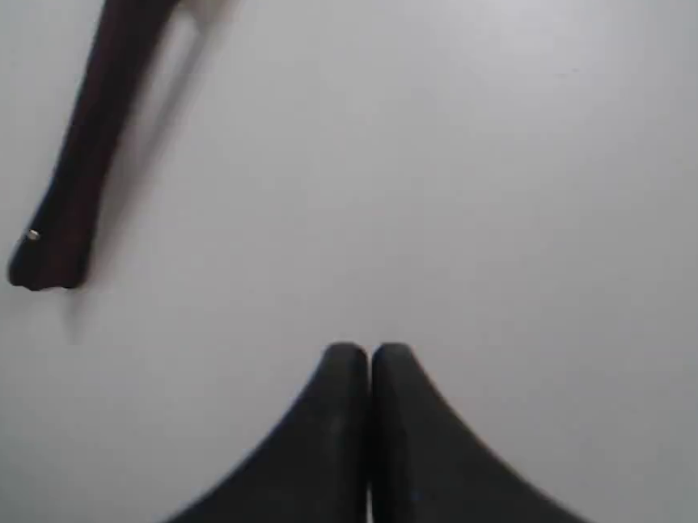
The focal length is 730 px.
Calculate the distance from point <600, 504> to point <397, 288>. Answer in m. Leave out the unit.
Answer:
0.084
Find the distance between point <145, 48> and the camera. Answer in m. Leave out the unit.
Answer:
0.291
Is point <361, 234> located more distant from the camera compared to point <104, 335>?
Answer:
nope
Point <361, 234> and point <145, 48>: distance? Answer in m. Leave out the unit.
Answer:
0.124
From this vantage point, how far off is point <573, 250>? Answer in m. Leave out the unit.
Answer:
0.204
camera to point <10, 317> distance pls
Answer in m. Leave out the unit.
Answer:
0.356
